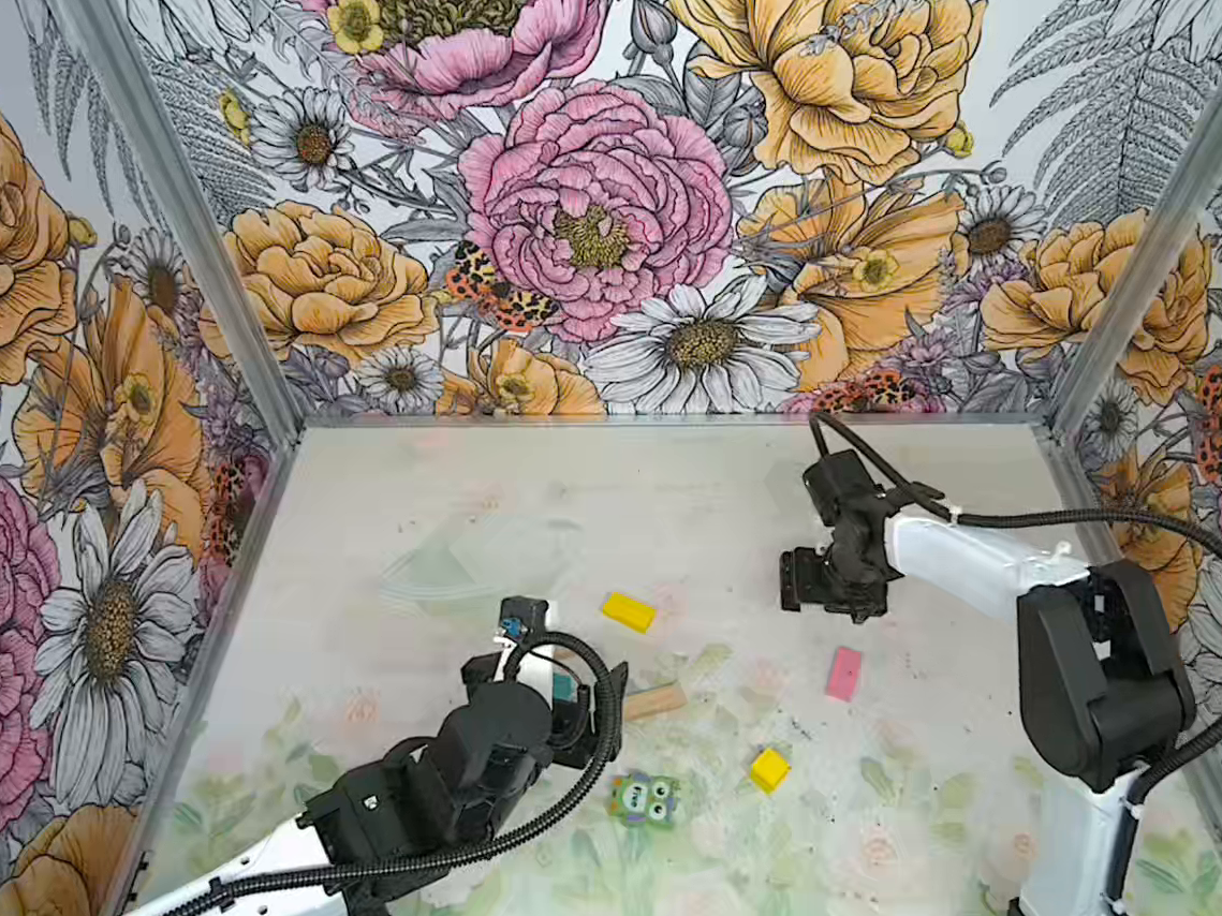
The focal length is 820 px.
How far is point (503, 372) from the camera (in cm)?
121.4
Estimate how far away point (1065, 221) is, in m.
1.031
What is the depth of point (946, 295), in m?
1.112
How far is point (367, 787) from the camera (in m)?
0.547
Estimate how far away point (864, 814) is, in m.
0.865
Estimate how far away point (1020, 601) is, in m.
0.548
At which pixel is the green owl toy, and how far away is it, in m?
(637, 798), 0.860 m
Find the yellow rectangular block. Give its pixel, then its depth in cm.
(633, 614), 102.1 cm
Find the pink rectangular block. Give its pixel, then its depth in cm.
(842, 678), 96.4 cm
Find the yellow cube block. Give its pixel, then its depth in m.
(770, 769), 0.876 m
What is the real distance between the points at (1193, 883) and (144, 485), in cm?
119.9
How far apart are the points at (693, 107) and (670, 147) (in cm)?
5.2
